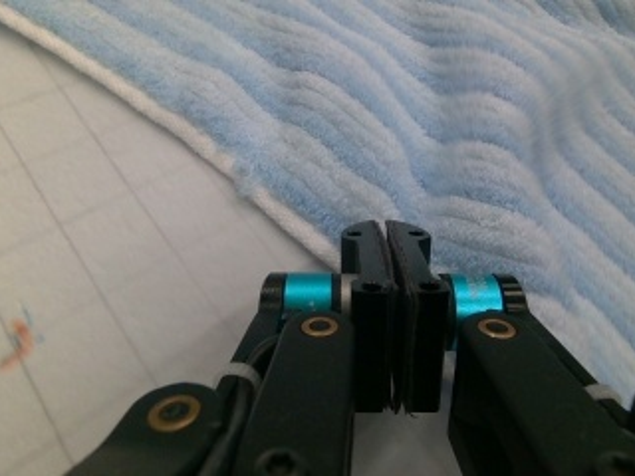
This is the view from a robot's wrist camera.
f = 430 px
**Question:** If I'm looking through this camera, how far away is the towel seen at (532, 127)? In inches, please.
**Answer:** 5.8 inches

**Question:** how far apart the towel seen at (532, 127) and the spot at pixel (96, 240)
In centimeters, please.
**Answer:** 14.3 centimeters

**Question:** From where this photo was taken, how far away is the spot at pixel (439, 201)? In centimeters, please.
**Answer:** 13.1 centimeters

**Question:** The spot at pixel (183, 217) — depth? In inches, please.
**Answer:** 4.7 inches

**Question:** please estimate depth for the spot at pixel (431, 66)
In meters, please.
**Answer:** 0.163 meters

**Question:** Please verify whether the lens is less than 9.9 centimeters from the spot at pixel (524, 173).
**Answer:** nope

